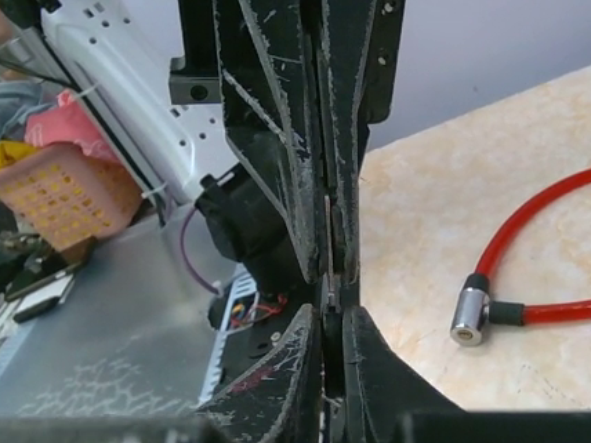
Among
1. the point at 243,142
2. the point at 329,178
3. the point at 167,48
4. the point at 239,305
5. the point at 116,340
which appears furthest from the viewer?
the point at 167,48

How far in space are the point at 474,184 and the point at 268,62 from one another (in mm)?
477

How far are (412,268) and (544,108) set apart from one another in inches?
11.09

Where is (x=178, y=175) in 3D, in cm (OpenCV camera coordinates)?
(-9.9, -3.9, 48.3)

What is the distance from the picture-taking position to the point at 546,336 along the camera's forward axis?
1.241ft

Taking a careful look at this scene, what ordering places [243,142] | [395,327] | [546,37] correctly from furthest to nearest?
[546,37], [395,327], [243,142]

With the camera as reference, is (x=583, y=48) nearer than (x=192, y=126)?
No

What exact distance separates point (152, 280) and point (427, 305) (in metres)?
0.408

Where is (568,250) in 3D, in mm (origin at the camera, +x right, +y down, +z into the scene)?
(229, 24, 432)

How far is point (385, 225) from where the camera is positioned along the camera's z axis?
0.591 m

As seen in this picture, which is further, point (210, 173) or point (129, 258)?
point (129, 258)

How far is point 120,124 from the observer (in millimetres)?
824

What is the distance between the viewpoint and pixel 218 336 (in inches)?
22.32

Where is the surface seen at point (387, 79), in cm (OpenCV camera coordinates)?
(3.3, -5.0, 19.2)

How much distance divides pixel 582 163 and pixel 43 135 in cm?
71.7

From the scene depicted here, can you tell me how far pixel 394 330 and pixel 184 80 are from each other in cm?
32.6

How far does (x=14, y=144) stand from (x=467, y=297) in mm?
718

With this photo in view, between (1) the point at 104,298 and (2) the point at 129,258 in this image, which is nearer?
(1) the point at 104,298

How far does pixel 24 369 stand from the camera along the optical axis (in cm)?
71.1

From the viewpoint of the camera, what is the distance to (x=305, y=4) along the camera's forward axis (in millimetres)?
145

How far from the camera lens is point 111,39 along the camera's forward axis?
0.472 meters

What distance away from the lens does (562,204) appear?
47.8 cm

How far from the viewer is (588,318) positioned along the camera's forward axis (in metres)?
0.369
